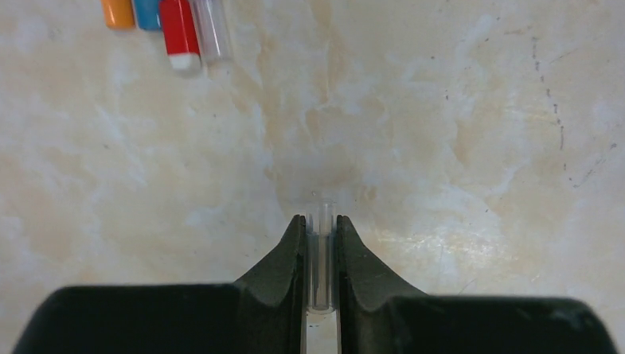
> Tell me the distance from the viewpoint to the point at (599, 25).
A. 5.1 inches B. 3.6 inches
A
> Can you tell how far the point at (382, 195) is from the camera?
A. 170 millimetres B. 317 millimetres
A
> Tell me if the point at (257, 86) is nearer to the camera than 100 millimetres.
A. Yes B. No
B
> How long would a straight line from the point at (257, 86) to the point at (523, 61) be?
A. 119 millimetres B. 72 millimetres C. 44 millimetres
A
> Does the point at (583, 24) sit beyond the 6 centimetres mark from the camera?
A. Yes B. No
A
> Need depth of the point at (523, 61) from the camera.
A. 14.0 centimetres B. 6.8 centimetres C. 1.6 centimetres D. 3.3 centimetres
A
